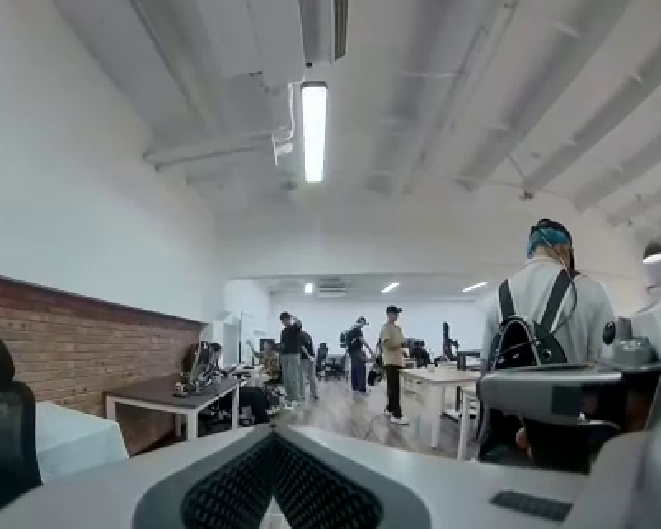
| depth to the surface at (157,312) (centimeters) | 176.8 |
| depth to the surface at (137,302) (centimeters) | 151.1 |
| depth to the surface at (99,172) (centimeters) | 116.4 |
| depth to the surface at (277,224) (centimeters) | 342.2 |
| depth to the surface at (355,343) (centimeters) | 499.8 |
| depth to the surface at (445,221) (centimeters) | 369.1 |
